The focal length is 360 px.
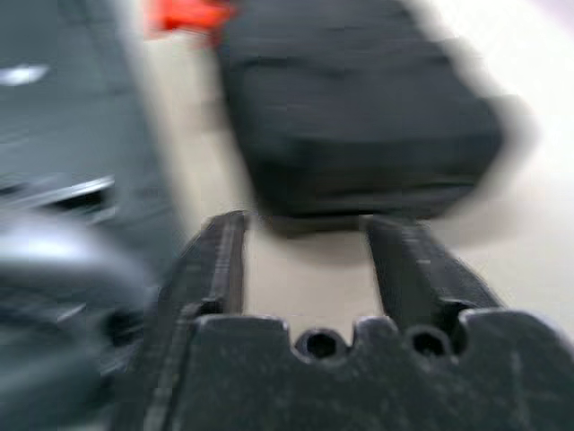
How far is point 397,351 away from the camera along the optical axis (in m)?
0.06

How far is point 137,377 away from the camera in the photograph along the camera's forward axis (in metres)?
0.07

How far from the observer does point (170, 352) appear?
6.9 cm

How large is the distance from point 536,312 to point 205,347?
21.4 centimetres

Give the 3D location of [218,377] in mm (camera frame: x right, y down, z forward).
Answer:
(-11, 28, 61)

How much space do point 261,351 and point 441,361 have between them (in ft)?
0.10

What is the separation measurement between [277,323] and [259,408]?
0.02m

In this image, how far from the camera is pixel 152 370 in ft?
0.22

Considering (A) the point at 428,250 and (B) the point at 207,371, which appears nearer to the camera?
(B) the point at 207,371

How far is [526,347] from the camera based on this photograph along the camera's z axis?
0.209 feet

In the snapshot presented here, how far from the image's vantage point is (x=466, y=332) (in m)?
0.07

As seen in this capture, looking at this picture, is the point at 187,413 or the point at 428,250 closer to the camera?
the point at 187,413

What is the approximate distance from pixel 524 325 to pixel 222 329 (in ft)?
0.19

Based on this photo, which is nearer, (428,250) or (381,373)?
(381,373)

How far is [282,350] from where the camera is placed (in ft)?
0.21

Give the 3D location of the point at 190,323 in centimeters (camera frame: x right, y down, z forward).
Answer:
(-2.0, 2.3, 7.5)

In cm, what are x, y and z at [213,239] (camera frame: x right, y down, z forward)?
(-1.8, 0.6, 9.0)

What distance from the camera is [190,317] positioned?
0.08 meters

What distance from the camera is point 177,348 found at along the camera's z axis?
7.0cm
